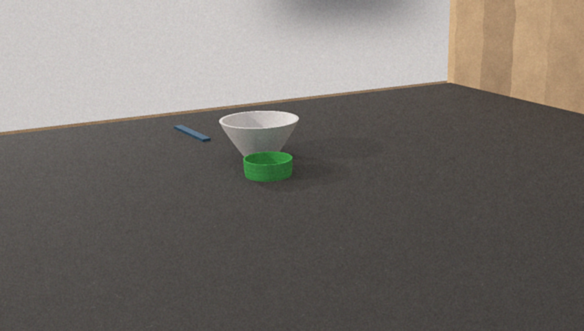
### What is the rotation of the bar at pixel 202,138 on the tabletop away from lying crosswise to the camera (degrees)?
58°.

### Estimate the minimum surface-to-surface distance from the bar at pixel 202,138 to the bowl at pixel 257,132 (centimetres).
8.0 cm.

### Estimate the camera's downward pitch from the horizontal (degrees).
16°.

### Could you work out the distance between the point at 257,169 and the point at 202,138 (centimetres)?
24.4 cm.

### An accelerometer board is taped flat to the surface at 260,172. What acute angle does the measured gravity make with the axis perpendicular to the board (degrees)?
86°.

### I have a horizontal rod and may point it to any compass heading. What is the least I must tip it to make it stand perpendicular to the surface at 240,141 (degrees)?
32°.

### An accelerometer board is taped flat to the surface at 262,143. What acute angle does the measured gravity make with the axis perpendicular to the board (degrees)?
58°.

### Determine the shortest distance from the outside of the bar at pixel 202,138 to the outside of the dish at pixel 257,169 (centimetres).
18.3 cm.

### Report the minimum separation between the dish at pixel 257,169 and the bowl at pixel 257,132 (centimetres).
2.4 cm.

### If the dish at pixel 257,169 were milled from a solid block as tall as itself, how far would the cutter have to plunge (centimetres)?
2.1 cm.

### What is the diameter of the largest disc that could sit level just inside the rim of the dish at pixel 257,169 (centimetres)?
6.3 cm.

